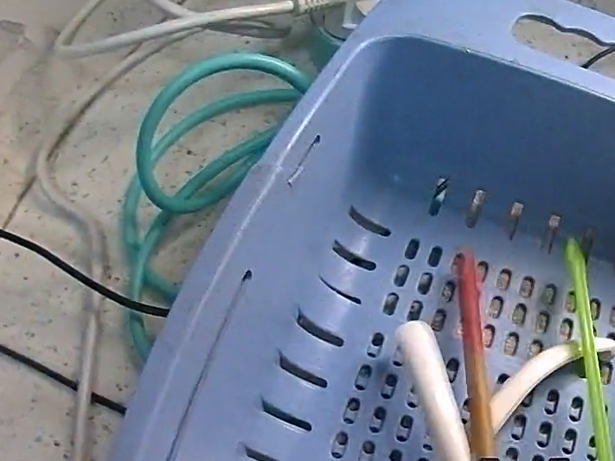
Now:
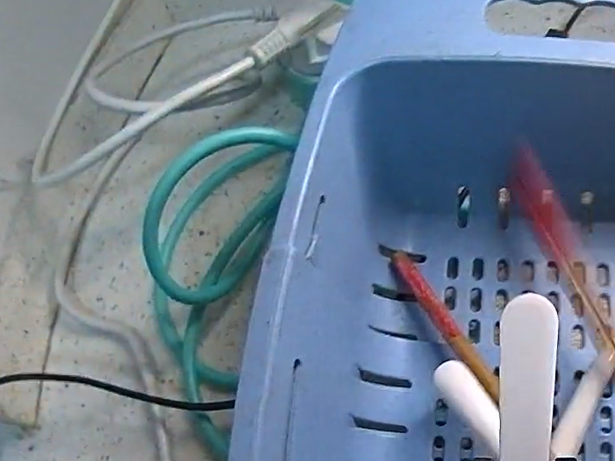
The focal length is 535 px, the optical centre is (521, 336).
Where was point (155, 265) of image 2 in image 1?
[143, 157]
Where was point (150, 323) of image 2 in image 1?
[114, 220]
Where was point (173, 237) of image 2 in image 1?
[163, 146]
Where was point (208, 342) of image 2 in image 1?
[162, 253]
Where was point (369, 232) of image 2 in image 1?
[346, 190]
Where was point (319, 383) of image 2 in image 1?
[260, 305]
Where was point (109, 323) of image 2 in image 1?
[76, 209]
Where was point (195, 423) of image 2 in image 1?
[128, 323]
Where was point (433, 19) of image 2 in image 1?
[467, 15]
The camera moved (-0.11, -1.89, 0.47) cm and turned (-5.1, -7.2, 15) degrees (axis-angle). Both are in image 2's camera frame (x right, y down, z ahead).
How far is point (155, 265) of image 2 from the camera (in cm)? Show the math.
Match in image 1: (143, 157)
Lens distortion: too large to triangulate
Estimated depth ≈ 15.8 cm
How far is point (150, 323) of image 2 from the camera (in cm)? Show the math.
Match in image 1: (114, 220)
Lens distortion: too large to triangulate
Estimated depth ≈ 21.1 cm
